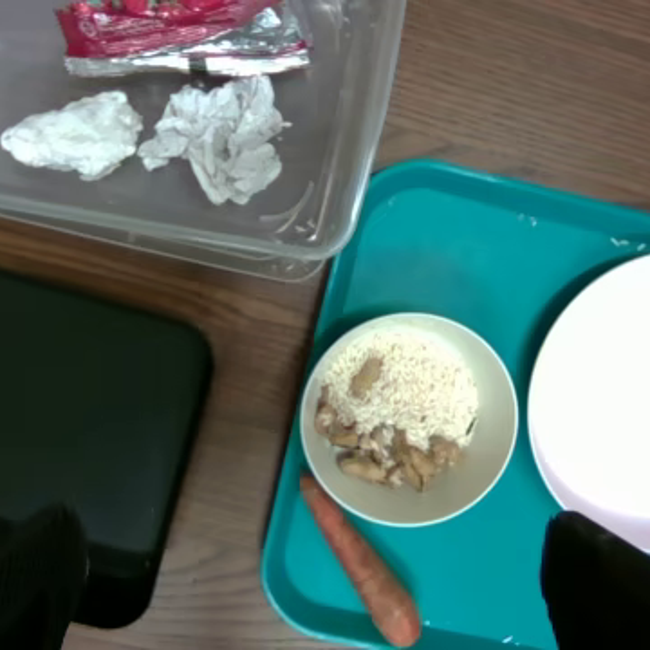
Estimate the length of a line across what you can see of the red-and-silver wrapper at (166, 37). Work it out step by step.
Physical size ≈ 12.4 cm
Endpoints: (66, 39), (304, 36)
Size in the image = √((304 - 66)² + (39 - 36)²) = 238 px
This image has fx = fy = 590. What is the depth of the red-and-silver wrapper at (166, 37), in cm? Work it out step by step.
Distance from the camera = focal length · physical size / size in the image = 590 · 12.4 / 238 = 30.7 cm
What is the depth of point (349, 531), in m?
0.36
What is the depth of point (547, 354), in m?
0.36
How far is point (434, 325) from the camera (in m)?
0.33
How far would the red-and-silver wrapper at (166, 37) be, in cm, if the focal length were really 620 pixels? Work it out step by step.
Distance from the camera = focal length · physical size / size in the image = 620 · 12.4 / 238 = 32.3 cm
